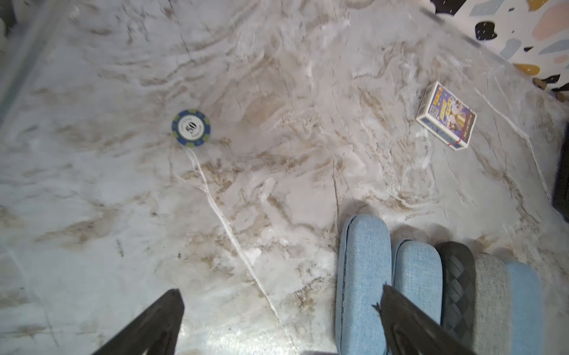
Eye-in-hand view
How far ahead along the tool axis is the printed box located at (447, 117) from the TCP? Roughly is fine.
0.24 m ahead.
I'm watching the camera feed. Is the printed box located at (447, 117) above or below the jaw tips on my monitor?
The printed box located at (447, 117) appears above the jaw tips in the image.
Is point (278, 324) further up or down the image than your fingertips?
Point (278, 324) is further down in the image.
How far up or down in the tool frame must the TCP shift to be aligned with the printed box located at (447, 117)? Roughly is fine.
Move 0.04 m up.
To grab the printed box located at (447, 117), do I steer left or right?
Right, I think.
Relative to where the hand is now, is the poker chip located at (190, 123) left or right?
Confirmed: left.
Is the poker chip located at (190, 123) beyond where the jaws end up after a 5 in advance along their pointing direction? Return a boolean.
True
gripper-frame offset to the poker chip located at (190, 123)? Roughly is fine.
Go 0.10 m left, 0.04 m up and 0.16 m forward.
